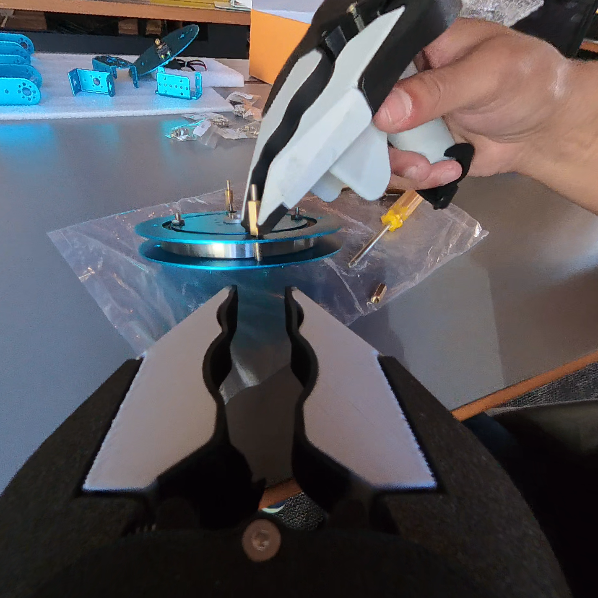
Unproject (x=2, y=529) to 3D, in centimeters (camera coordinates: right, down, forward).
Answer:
(-4.9, 3.8, 4.9)

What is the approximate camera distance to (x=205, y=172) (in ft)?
1.05

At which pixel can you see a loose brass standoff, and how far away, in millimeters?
(378, 292), 223 millimeters

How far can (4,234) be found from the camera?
8.37 inches

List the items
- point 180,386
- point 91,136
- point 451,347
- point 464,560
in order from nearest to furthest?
point 464,560 → point 180,386 → point 451,347 → point 91,136

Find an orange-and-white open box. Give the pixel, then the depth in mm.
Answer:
[273, 45], 549 mm

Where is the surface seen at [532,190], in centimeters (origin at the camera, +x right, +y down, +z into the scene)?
(24.9, -11.5, 40.4)

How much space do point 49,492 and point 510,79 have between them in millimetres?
250

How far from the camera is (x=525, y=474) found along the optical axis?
33.0cm

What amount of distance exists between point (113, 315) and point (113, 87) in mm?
387

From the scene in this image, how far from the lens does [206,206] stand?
27.7cm

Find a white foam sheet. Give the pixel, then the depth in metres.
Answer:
(81, 106), 0.384 metres

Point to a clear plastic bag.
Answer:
[142, 289]

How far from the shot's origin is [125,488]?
0.06m

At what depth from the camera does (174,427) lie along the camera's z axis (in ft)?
0.23

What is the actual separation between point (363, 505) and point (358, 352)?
0.146ft

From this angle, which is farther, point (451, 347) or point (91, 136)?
point (91, 136)

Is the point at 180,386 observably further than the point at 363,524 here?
Yes

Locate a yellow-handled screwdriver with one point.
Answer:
(389, 224)

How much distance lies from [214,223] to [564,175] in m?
0.25

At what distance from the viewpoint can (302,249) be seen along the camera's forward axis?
0.17m

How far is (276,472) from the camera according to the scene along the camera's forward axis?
0.449ft
